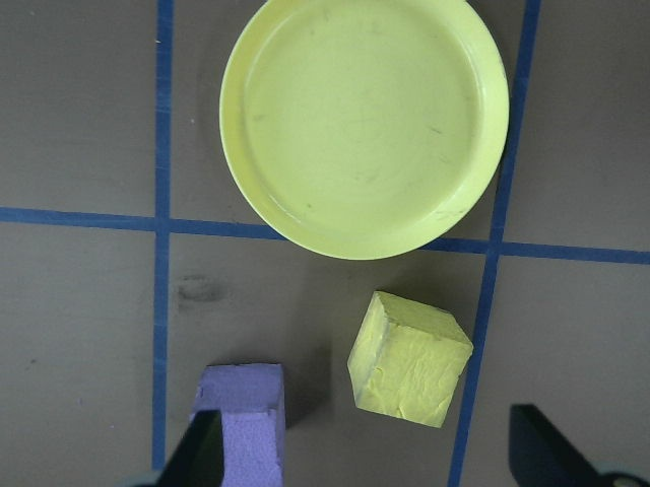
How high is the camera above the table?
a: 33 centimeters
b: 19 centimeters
a
